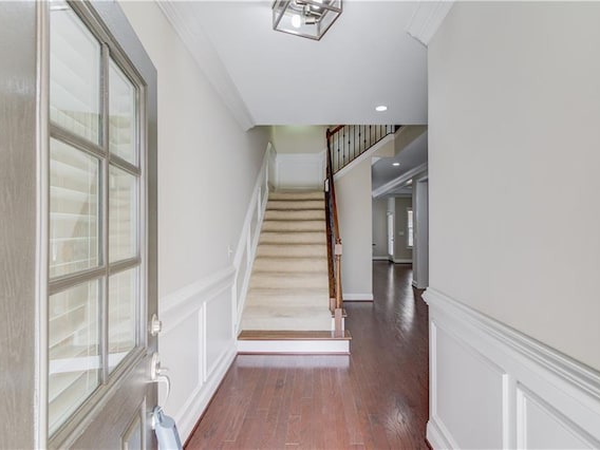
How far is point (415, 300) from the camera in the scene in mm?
5959

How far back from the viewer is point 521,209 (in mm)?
1070

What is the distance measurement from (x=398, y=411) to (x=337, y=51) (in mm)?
2515

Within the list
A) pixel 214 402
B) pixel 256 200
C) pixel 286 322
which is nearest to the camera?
pixel 214 402

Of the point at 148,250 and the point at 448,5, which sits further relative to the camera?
the point at 448,5

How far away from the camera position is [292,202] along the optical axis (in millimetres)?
6156

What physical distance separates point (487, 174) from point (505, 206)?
18 cm

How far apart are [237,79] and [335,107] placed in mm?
985

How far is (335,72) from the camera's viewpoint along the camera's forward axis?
2.47 metres

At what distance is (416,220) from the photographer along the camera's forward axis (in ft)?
22.5

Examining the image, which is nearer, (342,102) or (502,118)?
(502,118)

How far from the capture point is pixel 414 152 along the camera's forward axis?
5.33m

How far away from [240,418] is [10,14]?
97.2 inches

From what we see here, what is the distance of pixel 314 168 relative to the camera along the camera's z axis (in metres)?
7.24

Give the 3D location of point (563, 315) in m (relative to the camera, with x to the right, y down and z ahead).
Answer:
(0.71, 0.24, 0.88)

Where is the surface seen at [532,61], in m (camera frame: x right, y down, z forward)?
(0.72, -0.50, 1.01)

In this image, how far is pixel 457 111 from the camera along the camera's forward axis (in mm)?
1559

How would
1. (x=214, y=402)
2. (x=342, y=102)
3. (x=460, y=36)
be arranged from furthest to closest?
1. (x=342, y=102)
2. (x=214, y=402)
3. (x=460, y=36)

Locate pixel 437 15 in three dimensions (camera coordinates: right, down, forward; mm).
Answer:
(712, -1082, 1700)

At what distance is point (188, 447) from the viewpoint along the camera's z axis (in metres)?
2.03

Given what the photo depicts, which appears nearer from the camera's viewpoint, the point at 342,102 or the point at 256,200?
the point at 342,102

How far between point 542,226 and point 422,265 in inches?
245

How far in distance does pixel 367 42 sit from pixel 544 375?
1954mm
